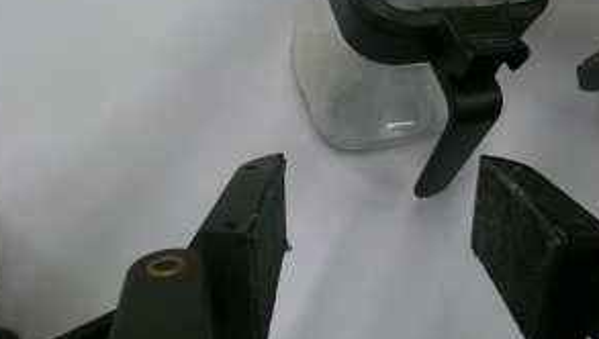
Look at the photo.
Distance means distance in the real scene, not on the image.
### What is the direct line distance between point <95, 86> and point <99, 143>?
around 1.2 in

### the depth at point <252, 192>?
around 3.6 in

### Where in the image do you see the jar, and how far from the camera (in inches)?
<385, 62>, 5.8 in

